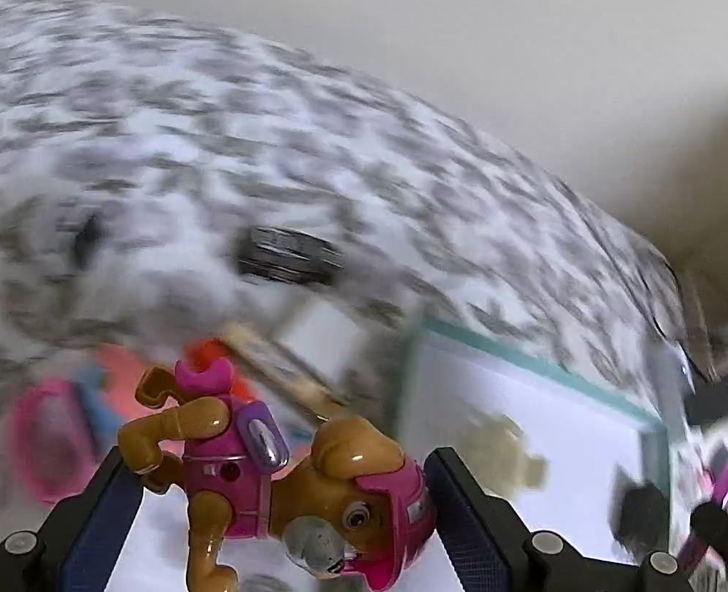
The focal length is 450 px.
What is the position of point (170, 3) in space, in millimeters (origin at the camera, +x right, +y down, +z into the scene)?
(-218, -375, 434)

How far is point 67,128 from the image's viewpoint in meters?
0.295

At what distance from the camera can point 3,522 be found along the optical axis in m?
0.150

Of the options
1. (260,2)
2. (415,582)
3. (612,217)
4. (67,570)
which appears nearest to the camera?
(67,570)

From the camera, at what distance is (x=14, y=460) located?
0.160m

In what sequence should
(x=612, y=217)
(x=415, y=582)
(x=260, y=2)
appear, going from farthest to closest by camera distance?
1. (x=612, y=217)
2. (x=260, y=2)
3. (x=415, y=582)

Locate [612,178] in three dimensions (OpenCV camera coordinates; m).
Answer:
(0.362, -0.171, 0.555)

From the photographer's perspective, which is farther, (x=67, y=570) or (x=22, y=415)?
(x=22, y=415)

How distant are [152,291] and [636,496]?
1.343ft

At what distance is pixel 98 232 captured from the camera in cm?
25.2

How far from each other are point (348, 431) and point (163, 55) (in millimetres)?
452

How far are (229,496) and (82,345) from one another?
18.3 cm

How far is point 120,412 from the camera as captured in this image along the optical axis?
19.4 centimetres

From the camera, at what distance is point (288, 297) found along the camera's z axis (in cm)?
28.9

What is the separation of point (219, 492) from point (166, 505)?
0.139m

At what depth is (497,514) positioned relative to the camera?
0.278ft

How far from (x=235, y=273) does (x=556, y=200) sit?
402 mm

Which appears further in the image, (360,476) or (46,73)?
(46,73)

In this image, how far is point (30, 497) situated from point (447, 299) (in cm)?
30.9

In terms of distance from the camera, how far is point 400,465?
0.322 feet

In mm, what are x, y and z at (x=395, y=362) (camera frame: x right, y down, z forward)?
(22, 44, 296)

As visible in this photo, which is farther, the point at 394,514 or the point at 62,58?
the point at 62,58

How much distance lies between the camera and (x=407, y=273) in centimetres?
34.0
